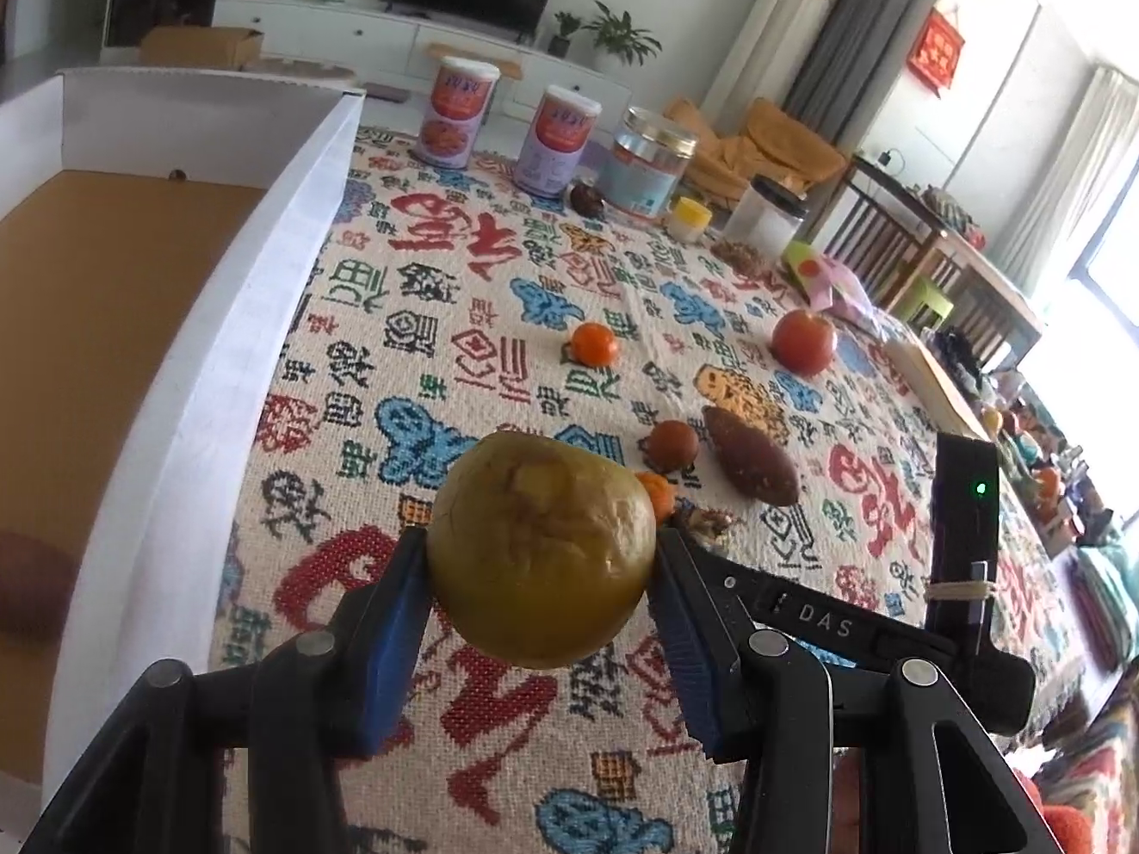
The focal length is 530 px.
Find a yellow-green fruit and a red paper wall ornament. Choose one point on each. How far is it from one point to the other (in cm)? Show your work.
Yellow-green fruit: pixel (541, 531), depth ≈ 9.8 cm
Red paper wall ornament: pixel (933, 61), depth ≈ 161.3 cm
Offset in the image plane ≈ 254.1 cm
Depth offset = 161.3 - 9.8 = 151.5 cm
Total distance = sqrt(offset in the image plane^2 + depth offset^2) = sqrt(254.1^2 + 151.5^2) = 295.8 cm
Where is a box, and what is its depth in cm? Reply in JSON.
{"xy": [173, 46], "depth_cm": 172.3}
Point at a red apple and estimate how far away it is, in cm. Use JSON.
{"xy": [804, 337], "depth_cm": 46.8}
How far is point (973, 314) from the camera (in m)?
2.524
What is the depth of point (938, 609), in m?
0.136
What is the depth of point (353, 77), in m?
2.169
